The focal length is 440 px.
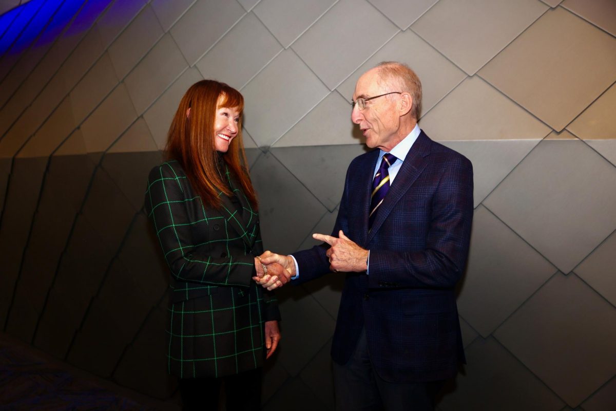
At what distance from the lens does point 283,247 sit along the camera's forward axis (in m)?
2.40

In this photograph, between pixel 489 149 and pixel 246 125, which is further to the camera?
pixel 246 125

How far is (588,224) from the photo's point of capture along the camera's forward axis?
1.72 metres

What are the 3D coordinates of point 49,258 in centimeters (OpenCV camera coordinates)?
(-193, 39, 332)

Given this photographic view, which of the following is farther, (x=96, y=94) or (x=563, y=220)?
(x=96, y=94)

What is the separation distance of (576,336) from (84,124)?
3056 mm

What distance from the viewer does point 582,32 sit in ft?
5.69

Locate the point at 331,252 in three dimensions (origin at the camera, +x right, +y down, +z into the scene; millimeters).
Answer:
(87, 175, 1653)

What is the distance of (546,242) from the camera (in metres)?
1.78

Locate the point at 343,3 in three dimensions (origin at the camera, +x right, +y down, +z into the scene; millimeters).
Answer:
(175, -1004, 2211)

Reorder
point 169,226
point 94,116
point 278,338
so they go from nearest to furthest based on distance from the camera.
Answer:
point 169,226 → point 278,338 → point 94,116

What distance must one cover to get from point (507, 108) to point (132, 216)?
7.24 ft

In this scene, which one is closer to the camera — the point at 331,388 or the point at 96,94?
the point at 331,388

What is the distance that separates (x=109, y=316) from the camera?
9.86 feet

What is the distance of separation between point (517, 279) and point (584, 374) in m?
0.43

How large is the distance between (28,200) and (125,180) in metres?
1.21

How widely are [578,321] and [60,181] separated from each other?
3.20m

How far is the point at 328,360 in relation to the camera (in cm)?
231

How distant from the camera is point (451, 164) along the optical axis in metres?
1.52

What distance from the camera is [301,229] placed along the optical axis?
92.0 inches

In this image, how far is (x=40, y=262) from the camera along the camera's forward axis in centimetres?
339

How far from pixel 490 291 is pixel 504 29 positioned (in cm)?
111

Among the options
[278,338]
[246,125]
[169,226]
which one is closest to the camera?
[169,226]
